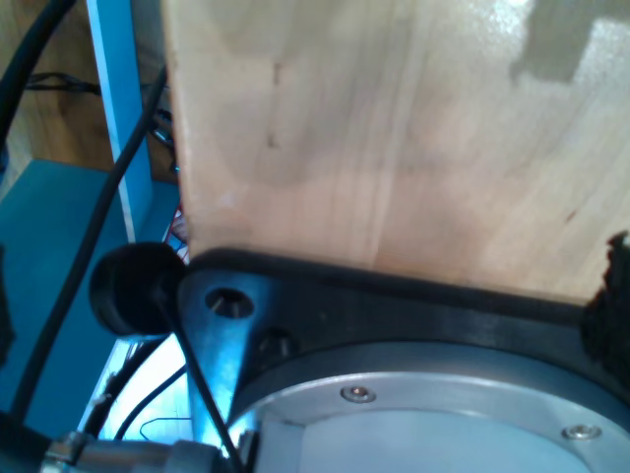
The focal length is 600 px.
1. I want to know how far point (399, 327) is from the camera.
~0.142 meters
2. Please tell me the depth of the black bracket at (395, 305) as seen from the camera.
~0.137 meters
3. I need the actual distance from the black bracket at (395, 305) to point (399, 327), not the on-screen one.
~0.008 meters
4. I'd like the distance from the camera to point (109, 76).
~0.909 meters
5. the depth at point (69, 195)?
~1.177 meters
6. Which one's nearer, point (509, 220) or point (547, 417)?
Point (509, 220)
